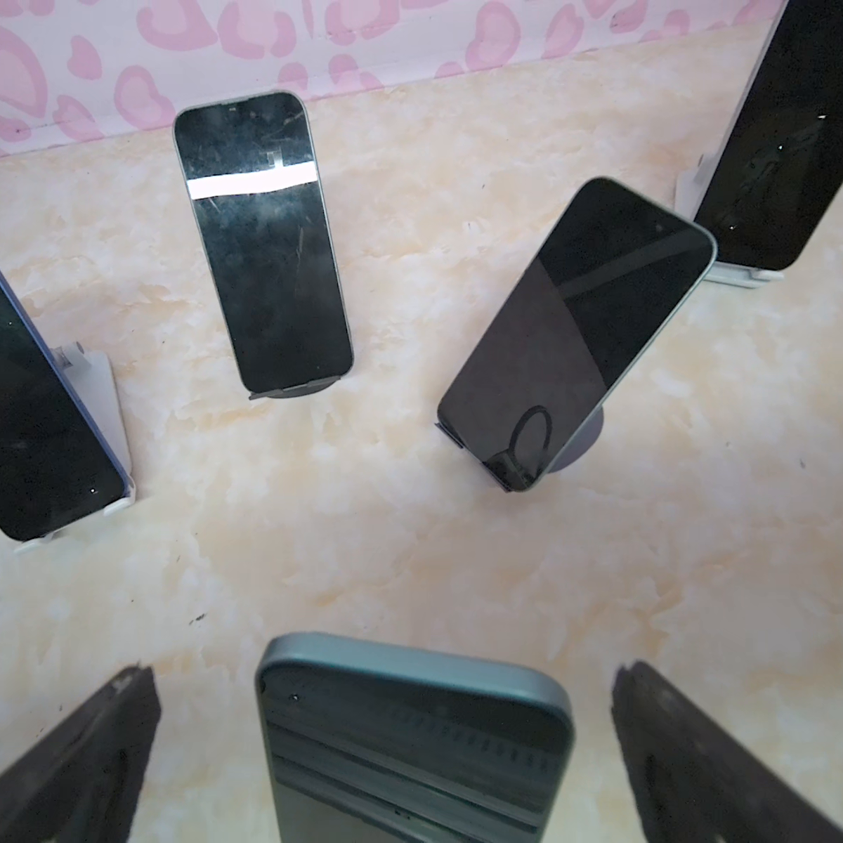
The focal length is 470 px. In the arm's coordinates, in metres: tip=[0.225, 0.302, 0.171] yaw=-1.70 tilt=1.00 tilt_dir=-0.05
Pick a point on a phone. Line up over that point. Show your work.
Phone: pixel (412, 745)
Where the gripper would land: (380, 694)
Offset right in the image ≈ 0.005 m
Offset up in the image ≈ -0.009 m
Image right, in the arm's axes = (cos(yaw), sin(yaw)) = (cos(-1.70), sin(-1.70)) = (-0.129, -0.992)
Image up, in the arm's axes = (-sin(yaw), cos(yaw)) = (0.992, -0.129)
Move = offset right × image right + offset up × image up = 0.005 × (-0.129, -0.992) + (-0.009) × (0.992, -0.129) = (-0.010, -0.004) m
Goal = tip + move = (0.225, 0.302) + (-0.010, -0.004) = (0.215, 0.298) m
Length of the move = √((-0.010)² + (-0.004)²) = 0.011 m
Lined up already (within 0.02 m)? 0.011 < 0.02, so yes
